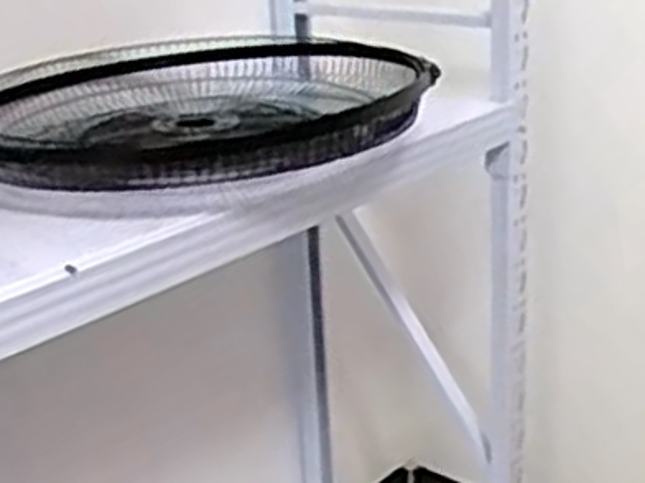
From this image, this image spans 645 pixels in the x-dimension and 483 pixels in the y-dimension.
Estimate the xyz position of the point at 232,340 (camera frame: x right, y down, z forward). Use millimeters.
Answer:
(-128, 142, 1517)

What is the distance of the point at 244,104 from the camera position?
1.347 meters

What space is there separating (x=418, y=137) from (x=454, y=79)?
25.2cm

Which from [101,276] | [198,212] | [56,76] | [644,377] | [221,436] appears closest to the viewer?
[101,276]

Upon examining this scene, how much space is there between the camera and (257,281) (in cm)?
145.5

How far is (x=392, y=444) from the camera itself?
2050 millimetres

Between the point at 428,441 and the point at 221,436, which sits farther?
the point at 428,441

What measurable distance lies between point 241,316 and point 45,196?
55.4cm

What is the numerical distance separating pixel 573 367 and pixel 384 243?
1.506 ft

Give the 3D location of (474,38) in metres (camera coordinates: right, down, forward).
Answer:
(0.189, -0.253, 1.329)

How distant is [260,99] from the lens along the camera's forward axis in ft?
4.415

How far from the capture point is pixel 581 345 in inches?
74.68

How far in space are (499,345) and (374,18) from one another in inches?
18.10

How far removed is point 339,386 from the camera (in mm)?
1987

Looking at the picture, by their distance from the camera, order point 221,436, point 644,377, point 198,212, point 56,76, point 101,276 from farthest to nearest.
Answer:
point 644,377 > point 221,436 > point 56,76 > point 198,212 > point 101,276

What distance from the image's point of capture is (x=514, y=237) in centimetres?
135.3

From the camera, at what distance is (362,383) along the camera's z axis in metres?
1.990

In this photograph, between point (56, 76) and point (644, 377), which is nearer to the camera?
point (56, 76)

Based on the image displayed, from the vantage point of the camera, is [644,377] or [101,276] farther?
[644,377]

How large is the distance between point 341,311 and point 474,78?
64.2cm

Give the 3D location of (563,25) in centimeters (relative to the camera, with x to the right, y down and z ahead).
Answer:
(38.5, -34.5, 170.8)

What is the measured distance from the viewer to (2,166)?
98.1 cm

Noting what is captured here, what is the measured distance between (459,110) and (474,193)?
44.8 centimetres
